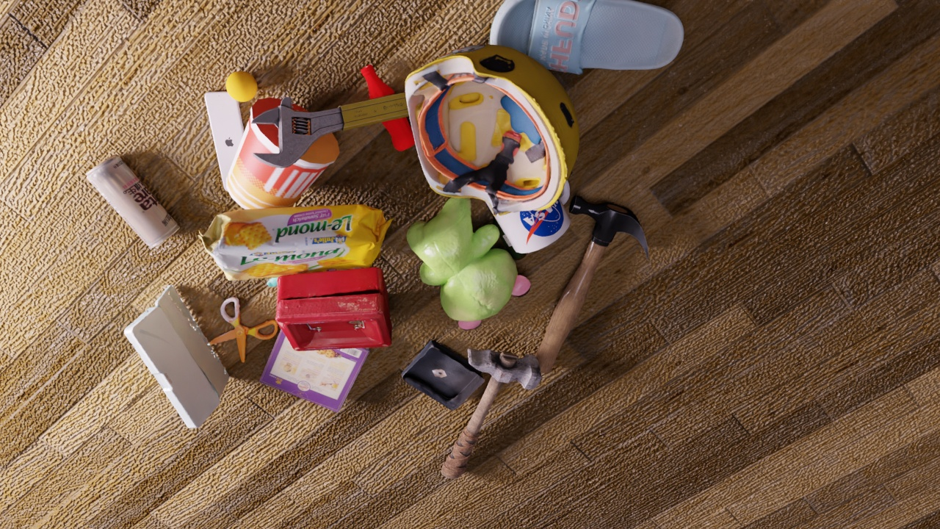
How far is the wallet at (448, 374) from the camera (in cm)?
112.6
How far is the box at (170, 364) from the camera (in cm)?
105.9
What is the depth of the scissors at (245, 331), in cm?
110.7
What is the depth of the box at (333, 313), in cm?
100.0
